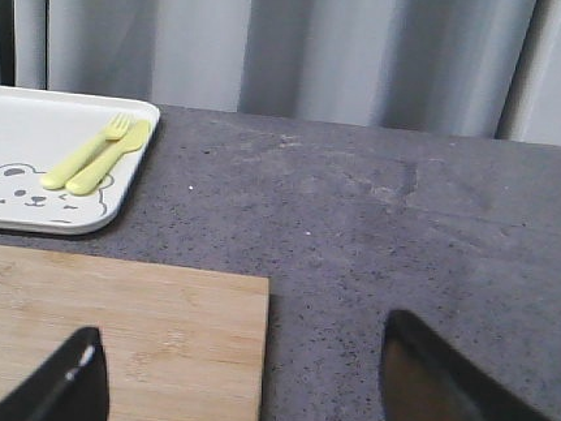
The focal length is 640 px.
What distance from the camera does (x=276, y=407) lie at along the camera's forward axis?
0.360 metres

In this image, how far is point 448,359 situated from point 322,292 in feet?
1.188

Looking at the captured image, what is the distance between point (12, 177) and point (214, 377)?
29.1 centimetres

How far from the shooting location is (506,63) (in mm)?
730

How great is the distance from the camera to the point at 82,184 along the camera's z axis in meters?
0.531

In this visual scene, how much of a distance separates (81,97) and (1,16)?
144 mm

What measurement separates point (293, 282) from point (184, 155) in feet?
0.705

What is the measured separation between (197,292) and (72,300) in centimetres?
7.8

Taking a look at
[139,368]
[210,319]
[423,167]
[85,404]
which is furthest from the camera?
[423,167]

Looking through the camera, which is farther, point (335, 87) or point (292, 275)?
point (335, 87)

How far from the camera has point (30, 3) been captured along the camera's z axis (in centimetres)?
68.0

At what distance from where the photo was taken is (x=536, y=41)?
0.710 meters

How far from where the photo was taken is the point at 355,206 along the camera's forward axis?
1.875ft

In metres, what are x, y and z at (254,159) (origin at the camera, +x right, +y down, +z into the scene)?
(-0.026, -0.050, 0.632)

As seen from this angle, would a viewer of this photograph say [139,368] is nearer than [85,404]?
No

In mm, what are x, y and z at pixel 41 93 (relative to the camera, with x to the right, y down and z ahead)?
(-260, -127, 680)

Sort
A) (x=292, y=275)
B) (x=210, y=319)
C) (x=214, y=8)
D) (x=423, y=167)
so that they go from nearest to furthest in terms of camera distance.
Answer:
(x=210, y=319)
(x=292, y=275)
(x=423, y=167)
(x=214, y=8)

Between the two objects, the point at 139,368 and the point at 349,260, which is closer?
the point at 139,368

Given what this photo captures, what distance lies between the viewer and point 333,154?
0.662m

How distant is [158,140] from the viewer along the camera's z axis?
645 millimetres

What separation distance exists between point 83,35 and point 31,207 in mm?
289

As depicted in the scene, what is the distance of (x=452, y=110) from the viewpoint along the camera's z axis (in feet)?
2.512

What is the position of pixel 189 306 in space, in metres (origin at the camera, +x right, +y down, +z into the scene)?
(-0.057, 0.060, 0.400)
